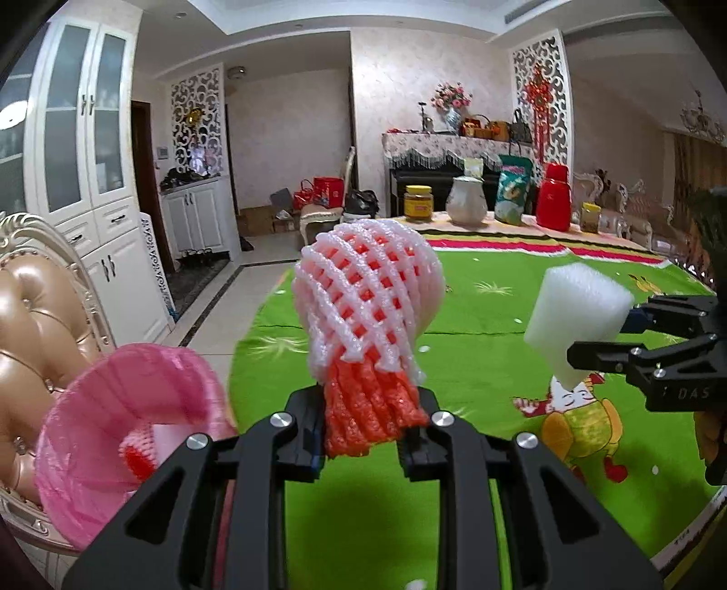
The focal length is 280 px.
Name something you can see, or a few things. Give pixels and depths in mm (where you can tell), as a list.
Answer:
- jar [418, 204]: 796 mm
- table [477, 318]: 340 mm
- chair [32, 327]
- bag [123, 436]

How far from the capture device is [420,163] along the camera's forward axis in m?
2.242

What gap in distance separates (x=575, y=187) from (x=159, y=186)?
15.959 ft

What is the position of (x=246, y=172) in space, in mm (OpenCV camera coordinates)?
(-1697, -1845, 3523)

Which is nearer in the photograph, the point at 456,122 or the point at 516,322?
the point at 516,322

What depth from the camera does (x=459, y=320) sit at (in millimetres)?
339

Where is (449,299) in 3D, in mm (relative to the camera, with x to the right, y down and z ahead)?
(123, 0, 387)

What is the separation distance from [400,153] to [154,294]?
2.242 meters

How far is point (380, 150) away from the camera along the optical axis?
2461mm

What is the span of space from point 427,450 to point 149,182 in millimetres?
3466

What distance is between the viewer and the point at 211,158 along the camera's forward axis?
2597 mm

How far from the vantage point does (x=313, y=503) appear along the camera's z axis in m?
0.149

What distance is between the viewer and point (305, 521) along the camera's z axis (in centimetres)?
13.6

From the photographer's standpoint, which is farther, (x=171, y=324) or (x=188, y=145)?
(x=188, y=145)

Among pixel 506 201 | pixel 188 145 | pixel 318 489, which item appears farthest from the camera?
pixel 188 145

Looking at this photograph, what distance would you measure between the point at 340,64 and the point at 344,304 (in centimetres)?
406.8

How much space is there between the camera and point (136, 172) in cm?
205.6

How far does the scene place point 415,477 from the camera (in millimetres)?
67
